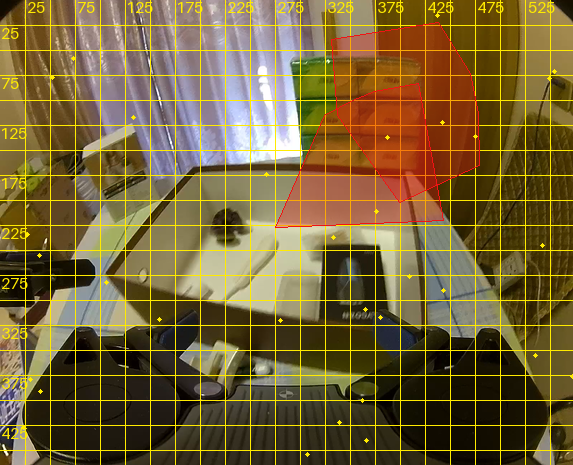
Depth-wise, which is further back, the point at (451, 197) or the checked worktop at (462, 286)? point at (451, 197)
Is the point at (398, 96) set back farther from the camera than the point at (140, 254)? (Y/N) Y
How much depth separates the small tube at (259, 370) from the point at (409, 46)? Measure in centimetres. 15.8
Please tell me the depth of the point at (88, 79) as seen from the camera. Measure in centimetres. 97.5
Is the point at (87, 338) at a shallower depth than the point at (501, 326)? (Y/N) Y
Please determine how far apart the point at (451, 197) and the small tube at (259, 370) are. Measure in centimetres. 83.6
